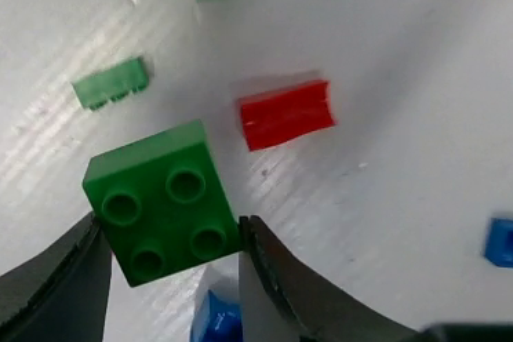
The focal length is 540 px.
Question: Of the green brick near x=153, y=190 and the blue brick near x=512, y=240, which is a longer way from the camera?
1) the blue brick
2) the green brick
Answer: 1

